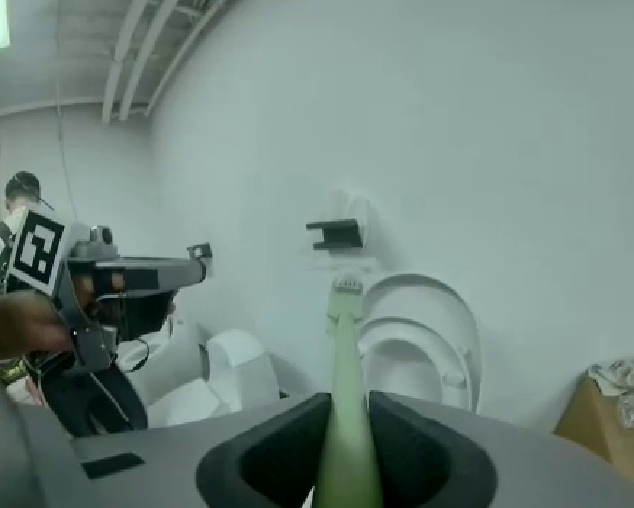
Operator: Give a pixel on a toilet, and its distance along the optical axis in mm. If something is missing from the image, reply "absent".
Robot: (425, 341), 476 mm
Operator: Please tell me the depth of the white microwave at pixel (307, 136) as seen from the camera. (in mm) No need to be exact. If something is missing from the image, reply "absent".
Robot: absent
